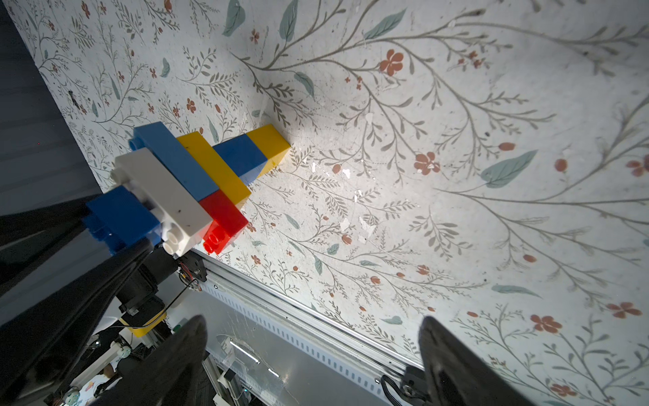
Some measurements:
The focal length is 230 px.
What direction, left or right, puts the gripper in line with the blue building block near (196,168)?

Left

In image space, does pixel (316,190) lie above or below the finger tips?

Above

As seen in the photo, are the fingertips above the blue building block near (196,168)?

No

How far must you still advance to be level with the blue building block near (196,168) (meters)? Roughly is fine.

Approximately 0.08 meters

